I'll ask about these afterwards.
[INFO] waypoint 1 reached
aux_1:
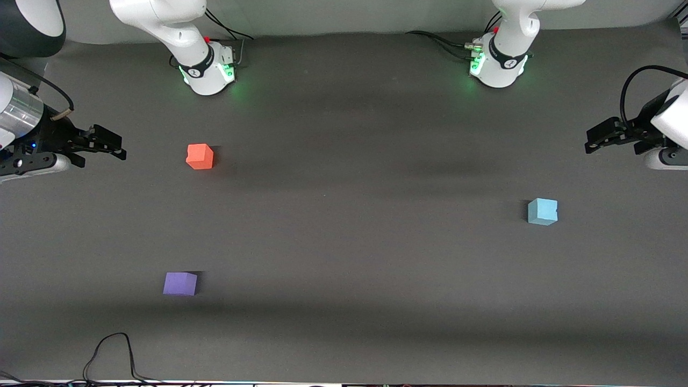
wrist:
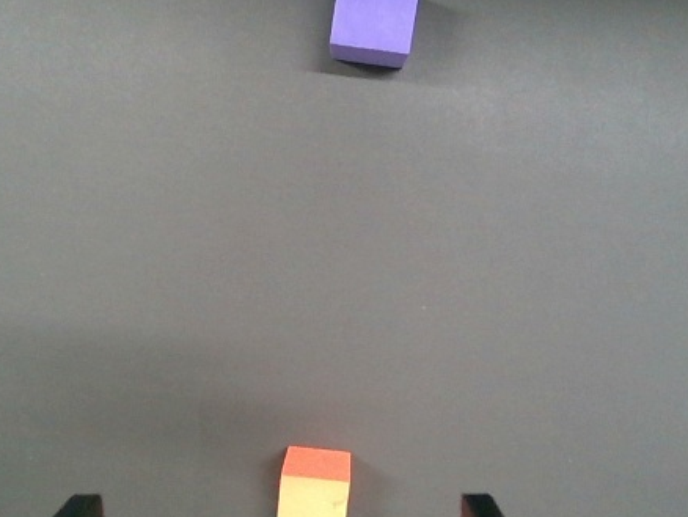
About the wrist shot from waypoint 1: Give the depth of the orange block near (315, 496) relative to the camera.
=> 51 cm
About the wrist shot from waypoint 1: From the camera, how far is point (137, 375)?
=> 56 cm
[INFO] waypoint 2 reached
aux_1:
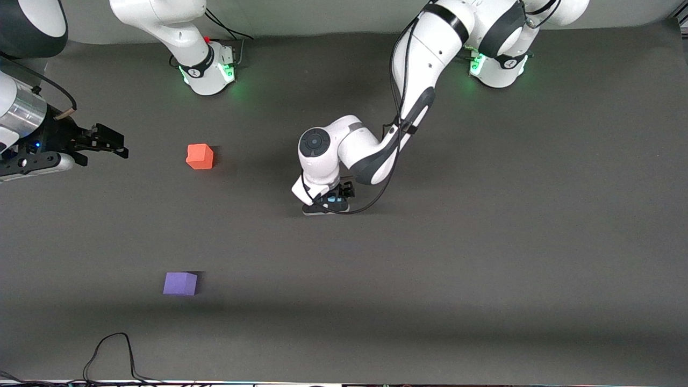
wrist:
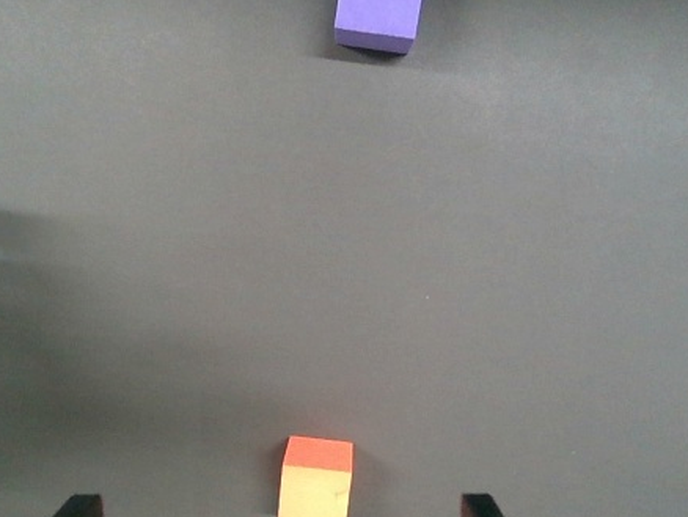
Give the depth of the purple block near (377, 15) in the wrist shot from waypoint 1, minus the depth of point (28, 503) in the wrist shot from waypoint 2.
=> -11 cm
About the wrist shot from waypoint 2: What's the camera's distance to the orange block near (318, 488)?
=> 51 cm
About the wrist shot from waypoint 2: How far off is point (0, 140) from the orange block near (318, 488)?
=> 42 cm
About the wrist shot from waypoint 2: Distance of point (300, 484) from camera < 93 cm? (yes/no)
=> Yes
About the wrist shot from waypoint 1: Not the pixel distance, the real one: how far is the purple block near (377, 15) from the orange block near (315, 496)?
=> 39 cm
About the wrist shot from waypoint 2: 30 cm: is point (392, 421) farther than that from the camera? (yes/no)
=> Yes
